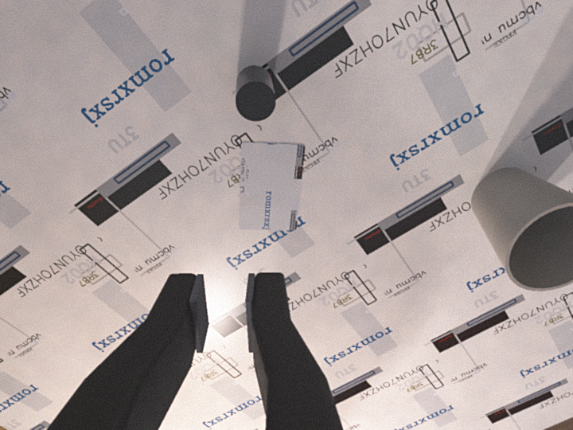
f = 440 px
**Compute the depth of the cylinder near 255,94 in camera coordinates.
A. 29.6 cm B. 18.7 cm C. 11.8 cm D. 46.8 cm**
A

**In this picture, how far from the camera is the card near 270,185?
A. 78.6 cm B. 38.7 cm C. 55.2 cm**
B

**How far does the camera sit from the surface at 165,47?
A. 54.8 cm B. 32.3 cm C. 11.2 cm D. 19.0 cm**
B

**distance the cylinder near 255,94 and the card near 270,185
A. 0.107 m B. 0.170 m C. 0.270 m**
A

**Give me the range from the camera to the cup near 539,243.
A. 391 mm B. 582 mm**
A

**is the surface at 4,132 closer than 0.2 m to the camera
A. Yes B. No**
B

